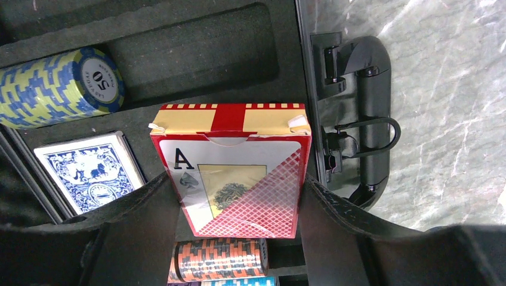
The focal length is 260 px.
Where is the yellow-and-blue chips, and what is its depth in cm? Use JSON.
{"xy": [56, 89], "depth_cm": 14.0}
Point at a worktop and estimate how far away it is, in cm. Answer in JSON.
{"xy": [429, 89], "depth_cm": 19.1}
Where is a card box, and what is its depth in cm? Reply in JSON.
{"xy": [235, 173], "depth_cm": 11.8}
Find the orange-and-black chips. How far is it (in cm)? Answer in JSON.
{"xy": [218, 260], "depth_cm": 19.8}
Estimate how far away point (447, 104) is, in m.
0.195
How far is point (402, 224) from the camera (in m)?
0.250
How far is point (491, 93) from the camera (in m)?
0.189
